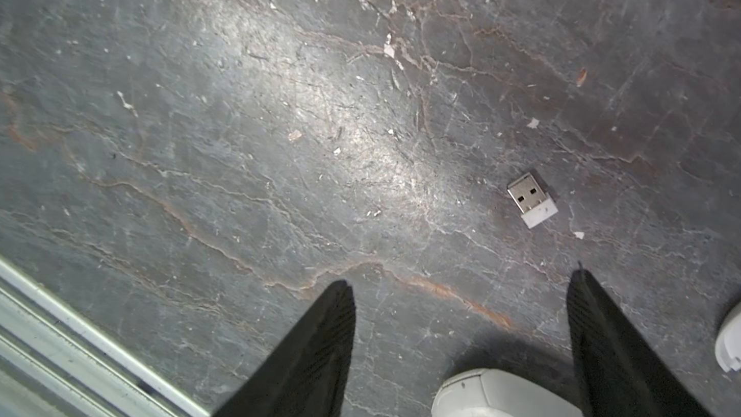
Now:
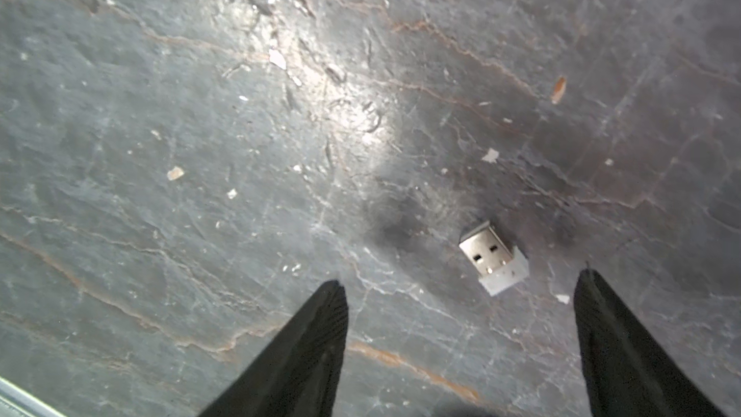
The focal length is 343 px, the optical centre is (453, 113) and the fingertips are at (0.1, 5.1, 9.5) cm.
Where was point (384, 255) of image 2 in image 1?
[448, 201]
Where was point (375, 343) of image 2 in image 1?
[432, 278]
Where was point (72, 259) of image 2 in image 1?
[190, 208]
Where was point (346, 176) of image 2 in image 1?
[427, 138]
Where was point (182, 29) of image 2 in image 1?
[323, 27]
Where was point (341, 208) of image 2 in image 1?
[420, 163]
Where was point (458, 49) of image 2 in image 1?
[516, 48]
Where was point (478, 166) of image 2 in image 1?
[523, 131]
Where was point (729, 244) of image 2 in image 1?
[694, 190]
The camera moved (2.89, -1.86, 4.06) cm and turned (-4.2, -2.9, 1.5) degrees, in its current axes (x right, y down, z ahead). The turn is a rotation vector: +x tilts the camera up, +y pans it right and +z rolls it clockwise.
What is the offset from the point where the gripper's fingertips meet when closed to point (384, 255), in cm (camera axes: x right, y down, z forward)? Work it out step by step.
Match in image 1: (448, 201)
Lens distortion: small
Corrected for the turn = (448, 201) rotated by (4.2, 2.9, -1.5) degrees = (467, 175)
Disparity in x = 467 - 384 = 83 px
Pixels from centre = 467 - 453 = 14 px
Depth = (focal length × move right - pixels from centre × move ahead) / disparity = (343 × 2.89 - 14 × 4.06) / 83 = (991.27 - 56.84) / 83 = 934.43 / 83 = 11.3 cm
Right of the camera ≈ -2.3 cm
Down from the camera ≈ 4.3 cm
Offset = (right, down, depth) - fingertips = (-2.3, 4.3, 11.3) - (0.1, 5.1, 9.5) = (-2.4, -0.8, 1.8) cm
If I closed now, would that point be between the fingertips? no
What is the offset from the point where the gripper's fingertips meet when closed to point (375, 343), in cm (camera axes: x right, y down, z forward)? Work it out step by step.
Match in image 1: (432, 278)
Lens distortion: small
Corrected for the turn = (432, 278) rotated by (4.2, 2.9, -1.5) degrees = (454, 248)
Disparity in y = 248 - 343 = -95 px
Pixels from centre = 248 - 113 = 135 px
Depth = (focal length × move down - pixels from centre × move ahead) / disparity = (343 × (-1.86) - 135 × 4.06) / (-95) = (-637.98 - 548.1) / (-95) = -1186.08 / (-95) = 12.5 cm
Right of the camera ≈ -2.9 cm
Down from the camera ≈ 7.8 cm
Offset = (right, down, depth) - fingertips = (-2.9, 7.8, 12.5) - (0.1, 5.1, 9.5) = (-3.0, 2.7, 3.0) cm
If I closed now, would that point be between the fingertips? no
